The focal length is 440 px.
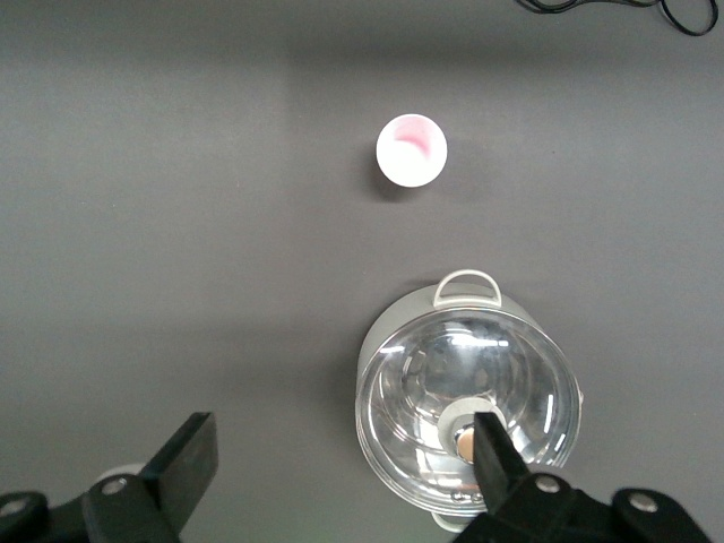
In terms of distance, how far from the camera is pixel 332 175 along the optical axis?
0.564 m

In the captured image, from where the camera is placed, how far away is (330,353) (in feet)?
1.976

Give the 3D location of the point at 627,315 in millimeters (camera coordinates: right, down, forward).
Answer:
(347, 55, 575)

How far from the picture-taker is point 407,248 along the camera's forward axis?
1.887 feet

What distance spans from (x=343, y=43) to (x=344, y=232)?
23.3 centimetres

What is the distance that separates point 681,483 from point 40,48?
1039 mm

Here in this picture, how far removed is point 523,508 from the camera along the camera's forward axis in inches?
3.81

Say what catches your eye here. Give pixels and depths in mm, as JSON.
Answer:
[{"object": "knob", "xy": [466, 399], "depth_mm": 433}]

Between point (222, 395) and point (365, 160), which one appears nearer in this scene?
point (365, 160)

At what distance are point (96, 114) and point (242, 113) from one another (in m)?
0.193

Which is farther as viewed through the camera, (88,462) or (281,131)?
(88,462)

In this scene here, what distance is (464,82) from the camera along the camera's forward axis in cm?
54.0

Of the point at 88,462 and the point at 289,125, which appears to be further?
the point at 88,462

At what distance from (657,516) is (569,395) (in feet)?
1.363

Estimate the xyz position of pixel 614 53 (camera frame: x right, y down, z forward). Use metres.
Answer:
(0.303, -0.267, 0.527)

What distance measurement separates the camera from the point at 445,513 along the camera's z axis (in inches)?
18.34

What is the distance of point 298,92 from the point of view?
0.549 meters

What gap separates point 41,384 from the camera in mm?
627
